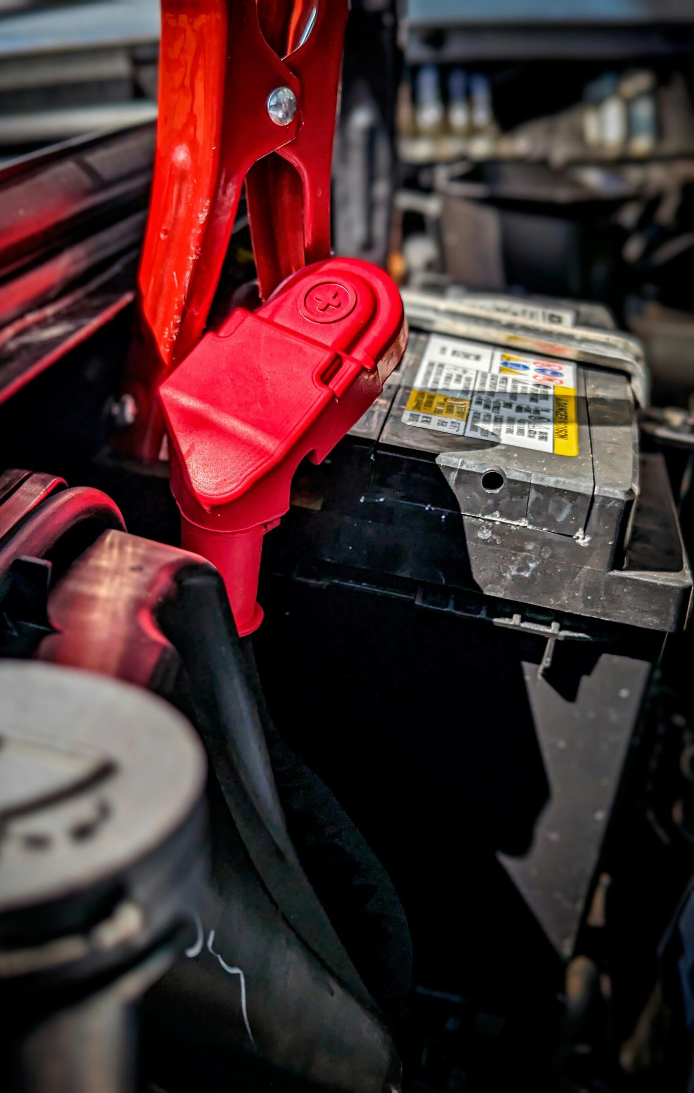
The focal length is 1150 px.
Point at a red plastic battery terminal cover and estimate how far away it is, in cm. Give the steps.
Position in the image: (274, 409)
Endpoints: (192, 550), (356, 261)
Apparent size = √((356 − 192)² + (550 − 261)²) = 332 px
Actual size ≈ 9.5 cm
Depth = focal length × actual size / apparent size = 1150 × 9.5 / 332 = 32.9 cm
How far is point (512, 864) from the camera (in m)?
0.417
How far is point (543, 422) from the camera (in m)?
0.381
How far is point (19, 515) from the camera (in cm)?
30.7
